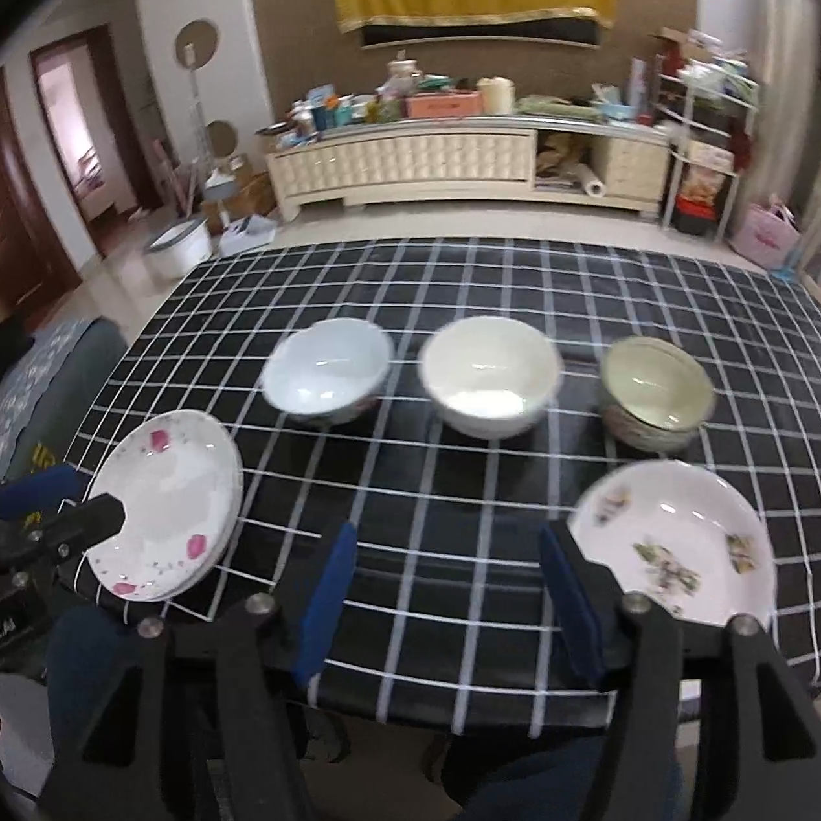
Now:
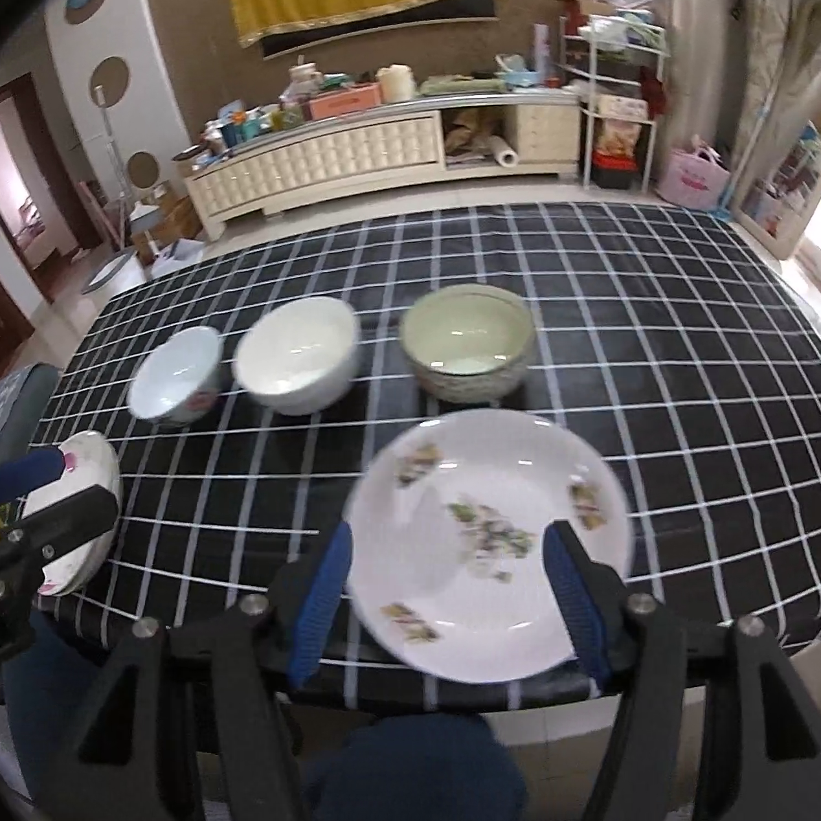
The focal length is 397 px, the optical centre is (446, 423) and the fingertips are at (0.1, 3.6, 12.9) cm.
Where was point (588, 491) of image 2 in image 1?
[741, 541]
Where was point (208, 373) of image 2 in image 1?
[383, 373]
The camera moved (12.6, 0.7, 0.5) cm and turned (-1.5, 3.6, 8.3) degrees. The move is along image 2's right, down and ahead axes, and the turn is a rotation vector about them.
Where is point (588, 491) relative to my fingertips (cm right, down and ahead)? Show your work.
Same point in image 1: (741, 541)
Lens distortion: too large to triangulate
Estimated depth ~ 23.6 cm
Right of the camera ~ 8.9 cm
Down from the camera ~ 4.3 cm
From the fingertips = (right, down, depth) - fingertips = (8.9, 4.3, 23.6) - (0.1, 3.6, 12.9) = (8.8, 0.7, 10.7) cm
Between the fingers? no
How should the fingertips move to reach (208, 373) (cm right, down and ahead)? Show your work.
Same point in image 1: (383, 373)
Lens distortion: too large to triangulate
Estimated depth ~ 28.6 cm
Right of the camera ~ -19.8 cm
Down from the camera ~ -4.1 cm
From the fingertips = (right, down, depth) - fingertips = (-19.8, -4.1, 28.6) - (0.1, 3.6, 12.9) = (-19.9, -7.7, 15.7) cm
Between the fingers? no
